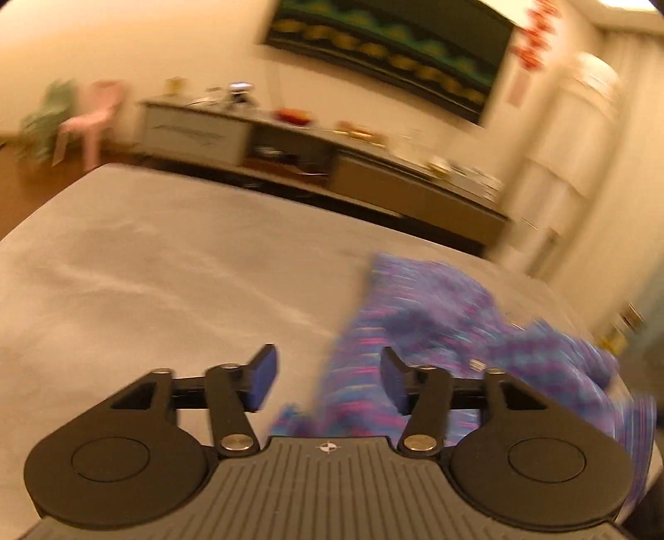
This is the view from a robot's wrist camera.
1. Which one's further back, the grey bed at 166,266 or the spot at 82,285? Return JSON.
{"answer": "grey bed at 166,266"}
2. Which has the larger depth value, the spot at 248,183 or the spot at 331,354? Return JSON.
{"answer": "spot at 248,183"}
3. What's the distance to the spot at 149,106 from the camera position? Measure in mm. Return JSON.
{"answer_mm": 1218}
